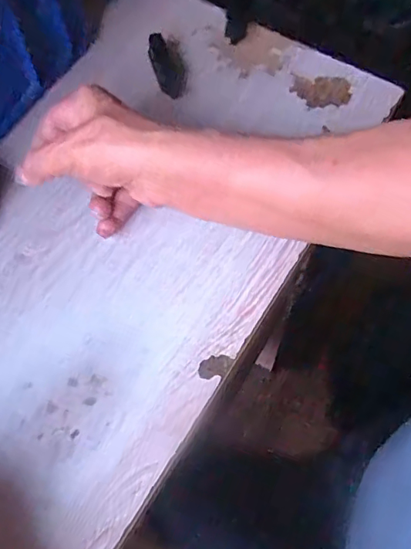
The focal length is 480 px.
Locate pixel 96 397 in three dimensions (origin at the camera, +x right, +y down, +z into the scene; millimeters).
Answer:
(-81, 94, 358)

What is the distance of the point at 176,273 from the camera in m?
0.405

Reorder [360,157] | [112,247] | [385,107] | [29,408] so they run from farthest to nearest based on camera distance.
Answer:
[385,107], [112,247], [29,408], [360,157]

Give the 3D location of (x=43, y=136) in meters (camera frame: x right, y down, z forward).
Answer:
(-0.131, -0.108, 0.432)

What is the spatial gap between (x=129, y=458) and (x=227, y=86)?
37.1 centimetres

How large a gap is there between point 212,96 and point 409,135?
0.845 ft

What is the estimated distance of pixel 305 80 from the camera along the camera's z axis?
0.514 metres

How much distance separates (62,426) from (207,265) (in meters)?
0.169

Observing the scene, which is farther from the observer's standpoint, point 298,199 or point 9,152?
point 9,152

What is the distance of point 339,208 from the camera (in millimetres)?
318

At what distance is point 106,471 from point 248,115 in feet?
1.165

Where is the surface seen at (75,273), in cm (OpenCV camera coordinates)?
(-10.4, 0.3, 40.5)

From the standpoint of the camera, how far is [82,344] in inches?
14.95

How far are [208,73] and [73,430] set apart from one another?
0.373m

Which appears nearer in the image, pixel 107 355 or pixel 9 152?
pixel 107 355

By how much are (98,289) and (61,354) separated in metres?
0.060

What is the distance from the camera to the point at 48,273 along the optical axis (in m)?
0.406

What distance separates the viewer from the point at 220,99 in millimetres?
510

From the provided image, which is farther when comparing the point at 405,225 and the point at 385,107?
the point at 385,107

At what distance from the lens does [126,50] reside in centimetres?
53.7

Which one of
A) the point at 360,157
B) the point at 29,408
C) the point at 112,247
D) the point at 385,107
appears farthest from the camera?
the point at 385,107

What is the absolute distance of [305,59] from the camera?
1.732ft

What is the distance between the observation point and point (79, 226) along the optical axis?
419mm
